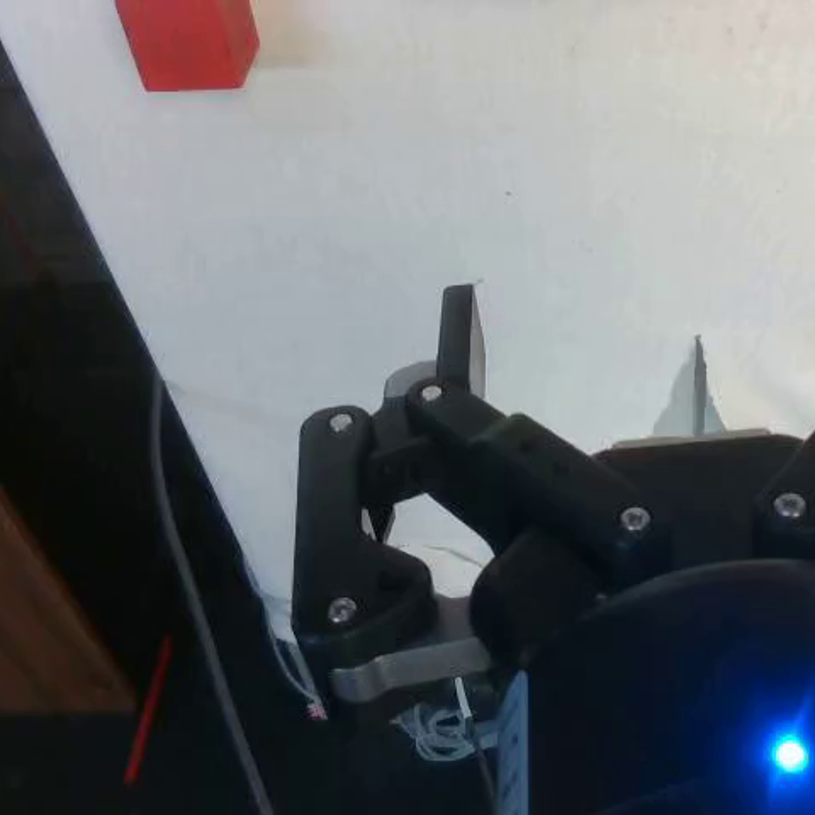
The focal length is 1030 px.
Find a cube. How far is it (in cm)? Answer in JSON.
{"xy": [187, 41], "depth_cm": 50.1}
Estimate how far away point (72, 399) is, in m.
1.368
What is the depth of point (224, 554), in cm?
127.9
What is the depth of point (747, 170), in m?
0.605
